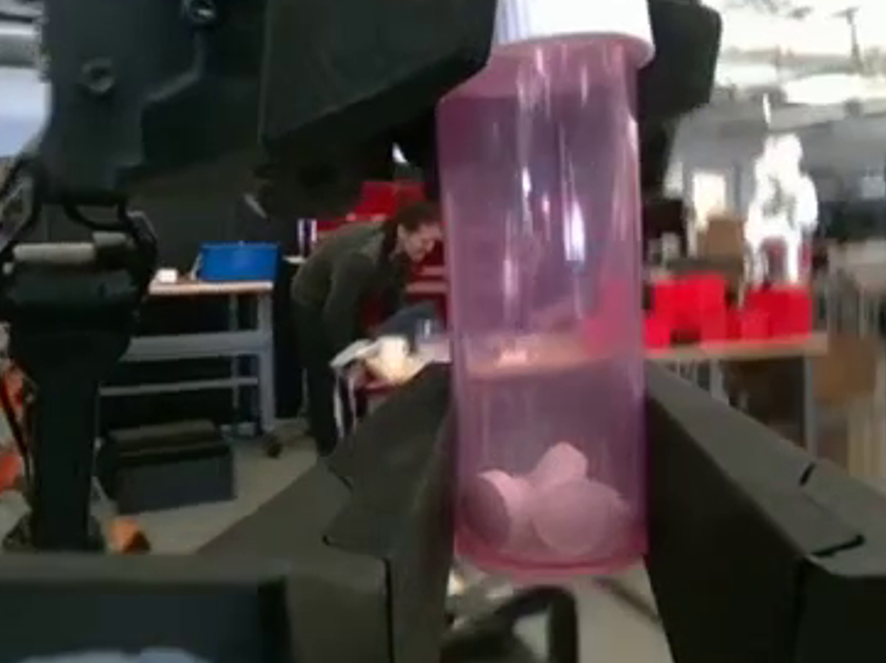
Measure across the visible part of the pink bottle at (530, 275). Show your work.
True span: about 2.2 cm
Edges: (450, 274), (639, 277)
Span in pixels = sqrt((639 - 450)^2 + (277 - 274)^2) = 189 px
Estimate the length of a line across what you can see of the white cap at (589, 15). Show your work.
True span: about 1.7 cm
Edges: (499, 3), (650, 24)
Span in pixels = sqrt((650 - 499)^2 + (24 - 3)^2) = 152 px
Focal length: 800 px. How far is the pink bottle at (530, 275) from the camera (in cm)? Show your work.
Depth = focal length * true span / span in pixels = 800 * 2.2 / 189 = 9.3 cm
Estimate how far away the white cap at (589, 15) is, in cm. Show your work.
Depth = focal length * true span / span in pixels = 800 * 1.7 / 152 = 8.9 cm
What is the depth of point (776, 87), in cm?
485.8
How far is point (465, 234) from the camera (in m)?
0.09
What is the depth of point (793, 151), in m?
3.31
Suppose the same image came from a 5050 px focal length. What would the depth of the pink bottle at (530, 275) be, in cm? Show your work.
Depth = focal length * true span / span in pixels = 5050 * 2.2 / 189 = 58.8 cm
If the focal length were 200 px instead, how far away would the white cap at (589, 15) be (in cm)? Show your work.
Depth = focal length * true span / span in pixels = 200 * 1.7 / 152 = 2.2 cm
